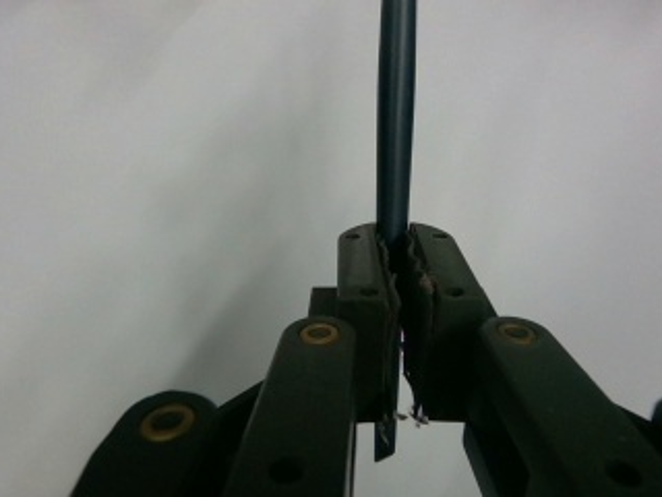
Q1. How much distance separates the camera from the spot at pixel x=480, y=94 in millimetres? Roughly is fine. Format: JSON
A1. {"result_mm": 207}

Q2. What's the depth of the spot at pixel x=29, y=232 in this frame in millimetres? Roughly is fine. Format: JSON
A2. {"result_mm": 190}

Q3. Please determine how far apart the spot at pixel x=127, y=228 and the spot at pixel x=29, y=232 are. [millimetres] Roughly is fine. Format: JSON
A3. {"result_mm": 40}

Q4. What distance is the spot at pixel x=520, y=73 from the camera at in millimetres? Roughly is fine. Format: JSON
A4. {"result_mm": 210}

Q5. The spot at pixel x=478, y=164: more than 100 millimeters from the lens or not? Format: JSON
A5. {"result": true}

